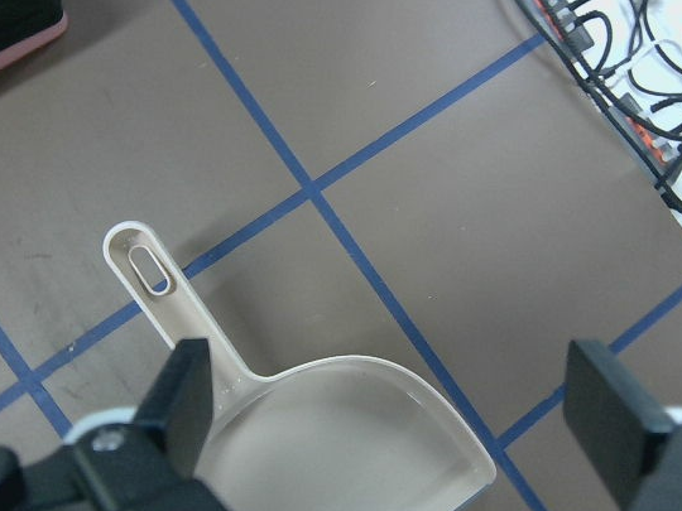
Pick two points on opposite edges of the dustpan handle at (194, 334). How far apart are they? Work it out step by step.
Physical size ≈ 14.5 cm
Opposite edges: (115, 226), (238, 395)
Apparent size = √((238 − 115)² + (395 − 226)²) = 209 px
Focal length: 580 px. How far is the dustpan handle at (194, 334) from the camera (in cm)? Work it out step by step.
Depth = focal length × physical size ÷ apparent size = 580 × 14.5 ÷ 209 = 40.2 cm
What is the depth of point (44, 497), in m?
0.091
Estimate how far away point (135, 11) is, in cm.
46.4
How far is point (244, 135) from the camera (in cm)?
45.4
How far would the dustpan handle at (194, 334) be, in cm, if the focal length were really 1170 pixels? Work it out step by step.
Depth = focal length × physical size ÷ apparent size = 1170 × 14.5 ÷ 209 = 81.2 cm
